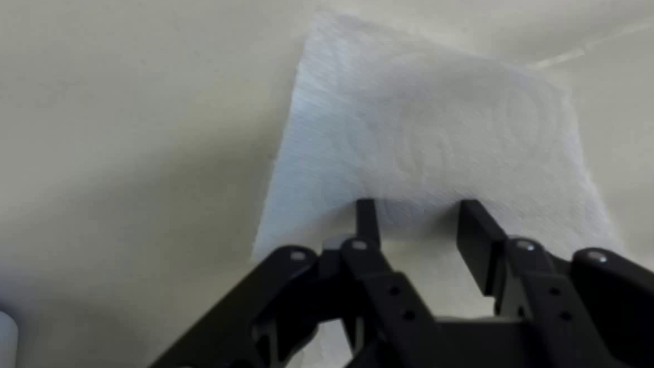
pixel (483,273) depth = 139 mm
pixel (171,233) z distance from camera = 178 mm
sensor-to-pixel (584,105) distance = 140 mm
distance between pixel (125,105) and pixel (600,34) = 158 mm
